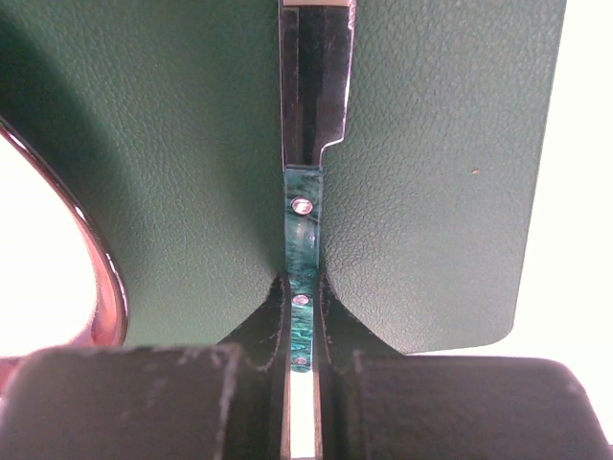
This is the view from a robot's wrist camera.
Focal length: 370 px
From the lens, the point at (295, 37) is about nine centimetres away.
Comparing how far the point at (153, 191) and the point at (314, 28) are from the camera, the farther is the point at (153, 191).
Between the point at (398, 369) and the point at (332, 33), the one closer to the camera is the point at (398, 369).
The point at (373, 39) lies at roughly nine centimetres from the camera.
